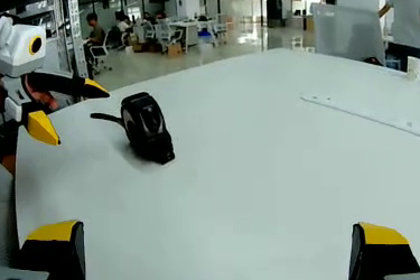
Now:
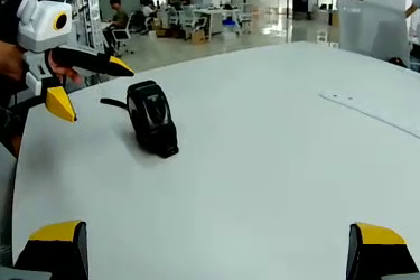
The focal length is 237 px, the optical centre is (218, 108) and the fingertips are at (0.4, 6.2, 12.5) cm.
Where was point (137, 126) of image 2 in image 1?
[132, 136]
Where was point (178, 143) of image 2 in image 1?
[174, 150]
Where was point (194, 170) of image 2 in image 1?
[189, 177]
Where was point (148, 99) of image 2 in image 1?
[143, 109]
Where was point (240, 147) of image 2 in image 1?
[231, 150]
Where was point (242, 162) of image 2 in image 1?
[235, 164]
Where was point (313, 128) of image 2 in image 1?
[297, 128]
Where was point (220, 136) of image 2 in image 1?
[211, 141]
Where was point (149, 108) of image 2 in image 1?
[145, 118]
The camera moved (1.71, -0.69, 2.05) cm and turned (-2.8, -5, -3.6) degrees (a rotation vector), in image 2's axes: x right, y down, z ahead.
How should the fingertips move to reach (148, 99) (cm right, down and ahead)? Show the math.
In image 1: (143, 109)
Lens distortion: small
With the camera's turn undone = (143, 109) rotated by (2.8, 5, 3.6) degrees = (166, 94)
Shift in x = 166 - 148 = 18 px
Pixels from centre = 166 - 218 = -52 px
Depth = (focal length * move right - pixels from centre * move ahead) / shift = (237 * 1.71 - (-52) * 2.05) / 18 = (405.27 - (-106.6)) / 18 = 511.87 / 18 = 28.4 cm
Right of the camera: about -8.6 cm
Down from the camera: about -1.2 cm
From the fingertips = (right, down, depth) - fingertips = (-8.6, -1.2, 28.4) - (0.4, 6.2, 12.5) = (-9.0, -7.4, 15.9) cm
Between the fingers? no
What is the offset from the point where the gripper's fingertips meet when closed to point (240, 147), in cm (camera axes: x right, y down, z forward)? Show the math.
In image 1: (231, 150)
Lens distortion: small
With the camera's turn undone = (231, 150) rotated by (2.8, 5, 3.6) degrees = (249, 140)
Shift in x = 249 - 240 = 9 px, too small to triangulate
Depth by eye: about 31.5 cm
Right of the camera = (x - centre x) * depth / focal length = (240 - 218) * 31.5 / 237 = 2.9 cm
Down from the camera = (y - centre y) * depth / focal length = (147 - 108) * 31.5 / 237 = 5.2 cm
From the fingertips = (right, down, depth) - fingertips = (2.9, 5.2, 31.5) - (0.4, 6.2, 12.5) = (2.5, -1.0, 19.0) cm
Between the fingers? no
